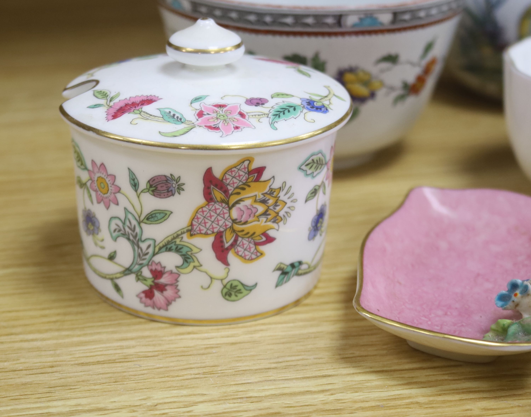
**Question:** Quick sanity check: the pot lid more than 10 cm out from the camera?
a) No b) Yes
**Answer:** b

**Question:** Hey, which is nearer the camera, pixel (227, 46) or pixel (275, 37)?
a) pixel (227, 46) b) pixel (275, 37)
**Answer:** a

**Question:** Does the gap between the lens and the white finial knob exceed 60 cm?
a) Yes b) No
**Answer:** b

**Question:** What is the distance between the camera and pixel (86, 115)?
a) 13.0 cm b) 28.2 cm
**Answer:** b

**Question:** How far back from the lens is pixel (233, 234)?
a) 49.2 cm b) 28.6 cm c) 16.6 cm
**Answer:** b

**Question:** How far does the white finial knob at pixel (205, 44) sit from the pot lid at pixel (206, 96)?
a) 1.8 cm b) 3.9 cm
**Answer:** a

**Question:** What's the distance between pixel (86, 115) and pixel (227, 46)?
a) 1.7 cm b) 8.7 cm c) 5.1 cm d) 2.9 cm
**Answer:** c

